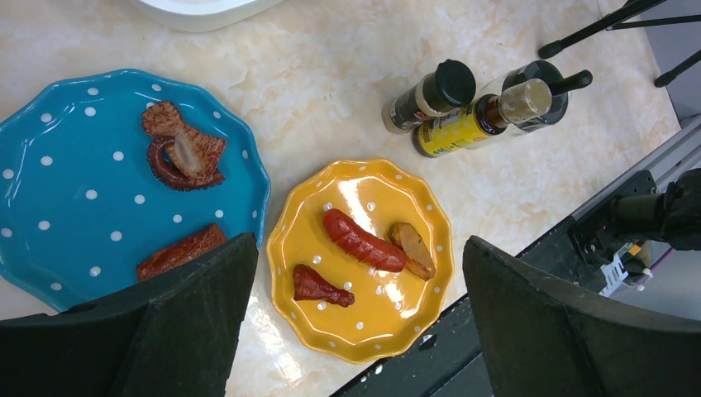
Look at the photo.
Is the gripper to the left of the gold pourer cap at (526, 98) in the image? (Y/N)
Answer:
Y
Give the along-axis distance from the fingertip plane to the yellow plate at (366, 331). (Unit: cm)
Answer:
about 4.7 centimeters
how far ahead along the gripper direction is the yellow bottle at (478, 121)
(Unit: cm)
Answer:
about 16.7 centimeters
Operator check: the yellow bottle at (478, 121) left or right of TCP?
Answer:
right
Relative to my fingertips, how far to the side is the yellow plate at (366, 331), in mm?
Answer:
10 millimeters right
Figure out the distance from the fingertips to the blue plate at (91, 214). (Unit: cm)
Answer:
about 24.2 centimeters
